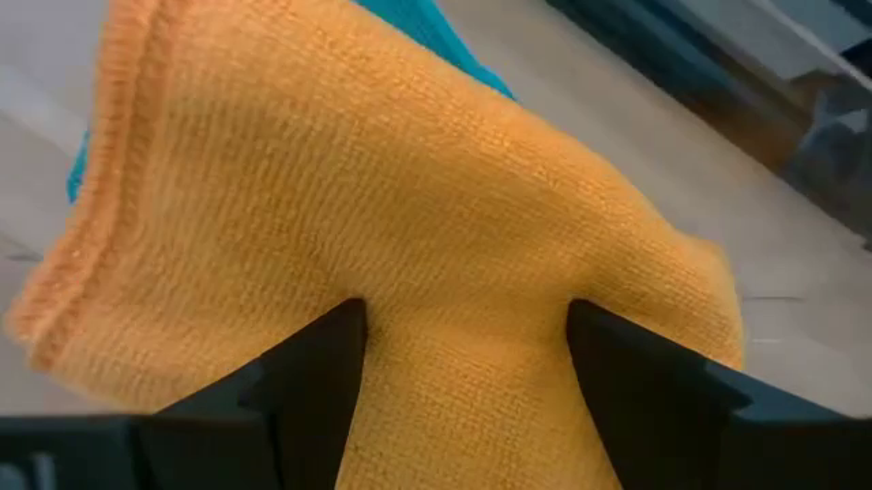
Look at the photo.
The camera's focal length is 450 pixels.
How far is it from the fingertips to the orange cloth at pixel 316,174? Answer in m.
It's 0.052m.
